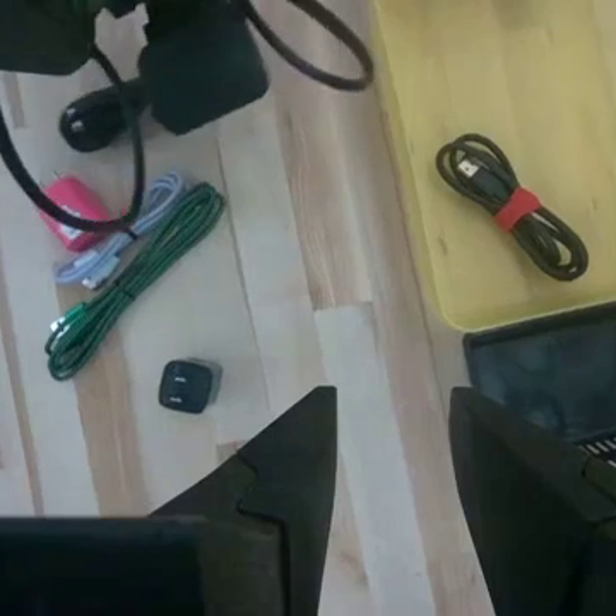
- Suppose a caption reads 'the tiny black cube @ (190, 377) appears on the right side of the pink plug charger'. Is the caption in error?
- no
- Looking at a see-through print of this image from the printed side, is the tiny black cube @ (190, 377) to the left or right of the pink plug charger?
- right
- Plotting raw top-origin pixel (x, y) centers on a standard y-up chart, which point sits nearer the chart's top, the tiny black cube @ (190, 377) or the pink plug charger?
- the tiny black cube
